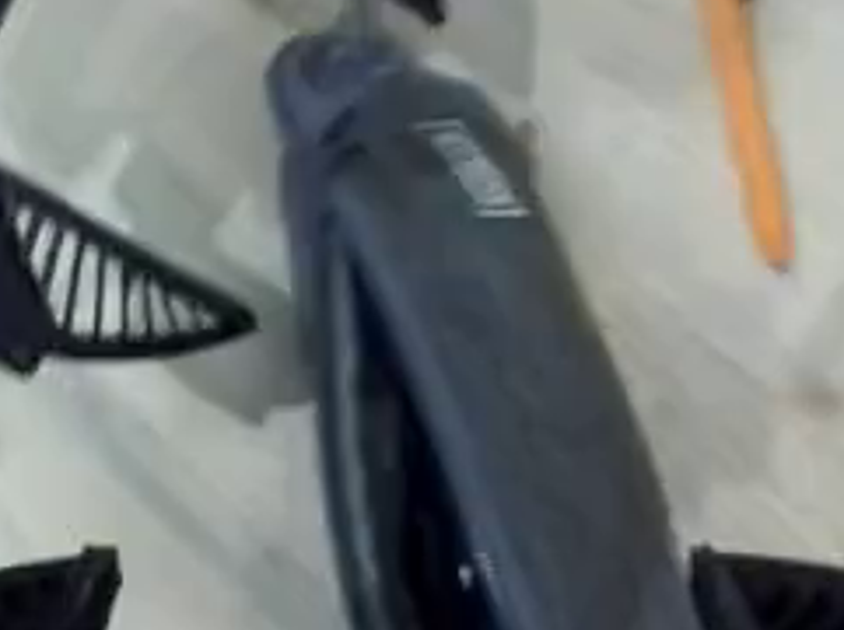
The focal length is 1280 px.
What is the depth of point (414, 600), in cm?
34.2
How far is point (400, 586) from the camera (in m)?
0.339
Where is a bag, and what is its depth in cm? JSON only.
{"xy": [488, 449], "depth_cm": 31.3}
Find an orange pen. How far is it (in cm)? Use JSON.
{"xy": [733, 64], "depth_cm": 37.8}
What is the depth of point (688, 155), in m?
0.388
